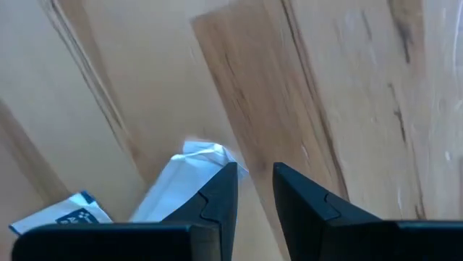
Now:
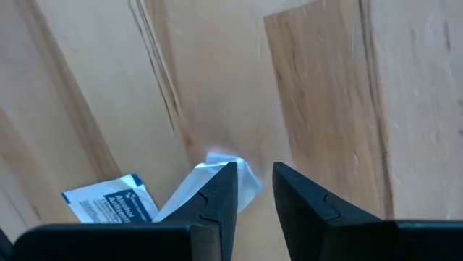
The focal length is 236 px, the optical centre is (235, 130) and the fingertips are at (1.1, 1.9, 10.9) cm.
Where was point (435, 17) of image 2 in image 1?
[352, 7]
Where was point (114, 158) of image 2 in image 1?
[60, 179]
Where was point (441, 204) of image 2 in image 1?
[389, 190]
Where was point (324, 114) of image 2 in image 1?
[266, 109]
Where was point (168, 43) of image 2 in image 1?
[97, 54]
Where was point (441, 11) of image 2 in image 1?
[356, 4]
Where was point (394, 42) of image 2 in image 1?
[321, 34]
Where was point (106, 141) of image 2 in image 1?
[48, 163]
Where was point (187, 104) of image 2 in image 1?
[128, 115]
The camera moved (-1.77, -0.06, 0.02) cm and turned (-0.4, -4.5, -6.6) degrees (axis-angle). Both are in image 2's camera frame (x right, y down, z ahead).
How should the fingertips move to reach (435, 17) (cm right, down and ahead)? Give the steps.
Same point in image 1: (352, 7)
Lens distortion: small
Corrected for the turn = (352, 7) rotated by (0.4, 4.5, 6.6) degrees = (391, 15)
Parallax in x = 391 - 435 = -44 px
Pixels from centre = 391 - 235 = 156 px
Depth = (focal length × move right - pixels from centre × move ahead) / parallax = (236 × (-1.77) - 156 × 0.02) / (-44) = (-417.72 - 3.12) / (-44) = -420.84 / (-44) = 9.6 cm
Right of the camera = (x - centre x) × depth / focal length = (435 - 235) × 9.6 / 236 = 8.1 cm
Down from the camera = (y - centre y) × depth / focal length = (17 - 130) × 9.6 / 236 = -4.6 cm
Offset = (right, down, depth) - fingertips = (8.1, -4.6, 9.6) - (1.1, 1.9, 10.9) = (7.0, -6.5, -1.3) cm
Between the fingers? no
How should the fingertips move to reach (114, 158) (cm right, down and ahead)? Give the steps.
Same point in image 1: (60, 179)
Lens distortion: small
Corrected for the turn = (60, 179) rotated by (0.4, 4.5, 6.6) degrees = (83, 156)
Parallax in x = 83 - 114 = -31 px
Pixels from centre = 83 - 235 = -152 px
Depth = (focal length × move right - pixels from centre × move ahead) / parallax = (236 × (-1.77) - (-152) × 0.02) / (-31) = (-417.72 - (-3.04)) / (-31) = -414.68 / (-31) = 13.4 cm
Right of the camera = (x - centre x) × depth / focal length = (114 - 235) × 13.4 / 236 = -6.9 cm
Down from the camera = (y - centre y) × depth / focal length = (158 - 130) × 13.4 / 236 = 1.6 cm
Offset = (right, down, depth) - fingertips = (-6.9, 1.6, 13.4) - (1.1, 1.9, 10.9) = (-8.0, -0.3, 2.5) cm
Between the fingers? no
